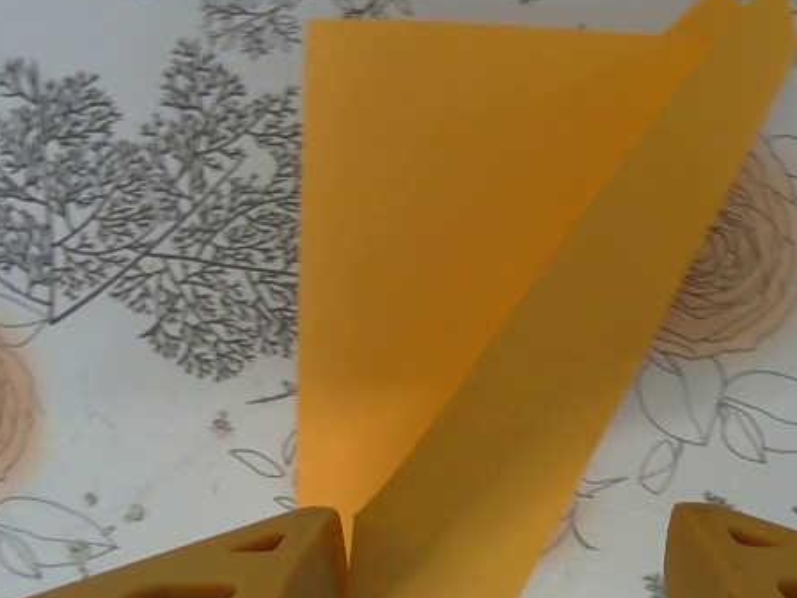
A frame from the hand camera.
Lining up the fingers on the orange-yellow paper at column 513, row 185 means moving them 0.1 centimetres right and 3.6 centimetres up.
Along where the gripper points, the separation between its tips and the orange-yellow paper is 4.2 centimetres.
